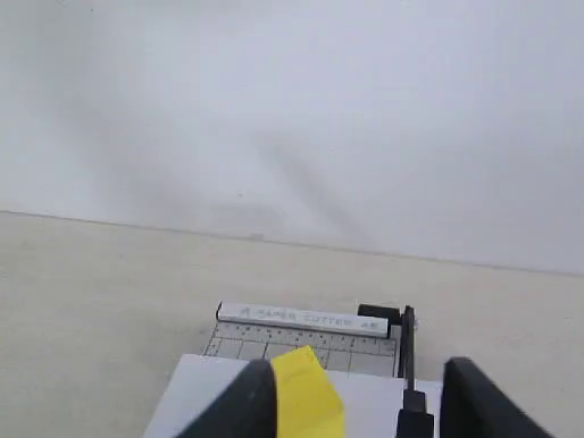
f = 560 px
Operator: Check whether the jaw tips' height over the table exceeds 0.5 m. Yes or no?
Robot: no
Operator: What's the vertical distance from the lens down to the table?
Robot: about 0.446 m
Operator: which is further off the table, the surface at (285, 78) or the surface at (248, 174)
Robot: the surface at (285, 78)
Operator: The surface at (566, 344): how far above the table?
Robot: about 0.000 m
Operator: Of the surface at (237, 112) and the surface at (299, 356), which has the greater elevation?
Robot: the surface at (237, 112)
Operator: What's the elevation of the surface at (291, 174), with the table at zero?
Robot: about 0.105 m
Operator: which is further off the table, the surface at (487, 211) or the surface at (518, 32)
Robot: the surface at (518, 32)
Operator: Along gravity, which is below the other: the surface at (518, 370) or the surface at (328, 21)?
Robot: the surface at (518, 370)
